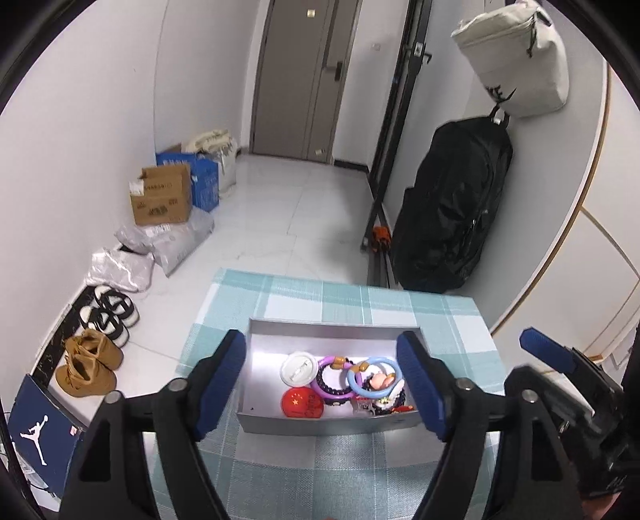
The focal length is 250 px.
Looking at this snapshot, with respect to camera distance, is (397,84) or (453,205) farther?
(397,84)

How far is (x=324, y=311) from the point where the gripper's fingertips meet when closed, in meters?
0.21

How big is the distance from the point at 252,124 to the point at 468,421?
2638mm

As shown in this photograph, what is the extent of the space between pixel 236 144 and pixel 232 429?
1607 mm

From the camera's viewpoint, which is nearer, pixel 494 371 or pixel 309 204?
pixel 494 371

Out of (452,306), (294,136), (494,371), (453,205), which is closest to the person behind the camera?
(494,371)

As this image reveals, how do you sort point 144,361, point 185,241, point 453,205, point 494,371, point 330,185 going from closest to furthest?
1. point 494,371
2. point 453,205
3. point 144,361
4. point 185,241
5. point 330,185

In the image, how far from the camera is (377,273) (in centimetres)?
108.6

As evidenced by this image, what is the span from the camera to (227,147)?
4.075 feet

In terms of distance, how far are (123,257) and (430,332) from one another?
1.04 metres

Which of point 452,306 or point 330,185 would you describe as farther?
point 330,185

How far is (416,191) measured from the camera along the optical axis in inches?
22.26

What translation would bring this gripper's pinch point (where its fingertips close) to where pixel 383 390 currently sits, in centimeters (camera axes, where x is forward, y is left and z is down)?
(8.8, -6.3, 8.1)

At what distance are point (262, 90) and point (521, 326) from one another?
259.3 cm

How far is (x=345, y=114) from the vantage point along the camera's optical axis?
6.559 feet

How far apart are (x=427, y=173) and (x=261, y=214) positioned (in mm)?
1038

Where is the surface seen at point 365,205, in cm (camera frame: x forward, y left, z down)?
(170.1, -33.1, -48.3)

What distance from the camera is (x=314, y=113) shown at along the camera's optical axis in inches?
79.26

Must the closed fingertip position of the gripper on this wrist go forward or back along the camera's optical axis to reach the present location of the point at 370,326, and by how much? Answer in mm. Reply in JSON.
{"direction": "forward", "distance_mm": 116}

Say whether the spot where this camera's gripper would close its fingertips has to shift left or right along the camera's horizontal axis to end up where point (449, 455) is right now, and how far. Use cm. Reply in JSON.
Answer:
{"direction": "right", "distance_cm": 3.4}

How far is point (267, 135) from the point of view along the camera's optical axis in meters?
2.18

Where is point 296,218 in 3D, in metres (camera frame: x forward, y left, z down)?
(1.388, 0.134, -0.311)

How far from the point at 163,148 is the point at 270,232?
0.79 m

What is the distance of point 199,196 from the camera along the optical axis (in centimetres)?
110.5

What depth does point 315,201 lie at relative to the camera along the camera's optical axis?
161.7 centimetres

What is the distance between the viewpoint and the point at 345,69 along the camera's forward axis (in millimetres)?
1694

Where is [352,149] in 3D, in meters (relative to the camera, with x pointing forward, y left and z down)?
(2.238, -0.326, -1.232)
